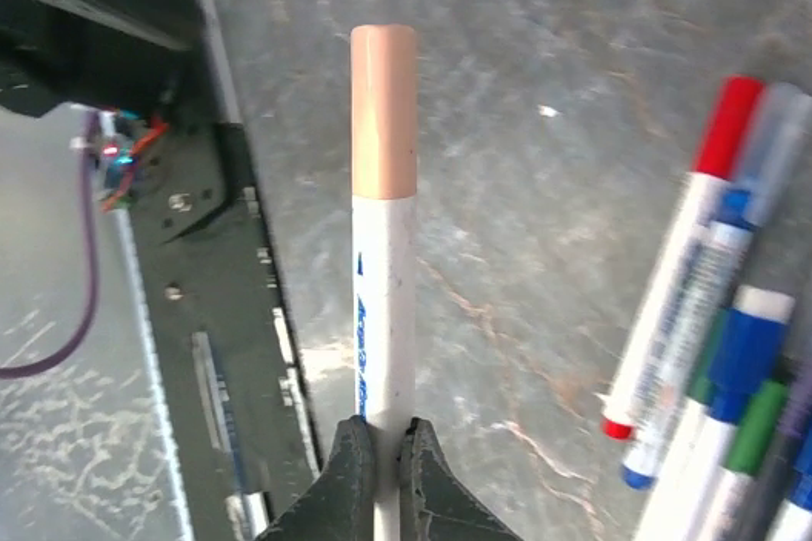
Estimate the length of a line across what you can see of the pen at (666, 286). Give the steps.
Physical size ≈ 12.1 cm
Endpoints: (611, 435), (745, 78)
Size in pixels = √((745 − 611)² + (435 − 78)²) = 381 px
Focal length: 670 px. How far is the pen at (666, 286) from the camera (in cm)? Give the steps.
Depth = focal length × physical size ÷ size in pixels = 670 × 12.1 ÷ 381 = 21.3 cm
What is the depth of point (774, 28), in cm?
20.5
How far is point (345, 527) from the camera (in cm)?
8.7
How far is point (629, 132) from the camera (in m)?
0.234
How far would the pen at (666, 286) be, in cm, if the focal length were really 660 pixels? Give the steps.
Depth = focal length × physical size ÷ size in pixels = 660 × 12.1 ÷ 381 = 21.0 cm
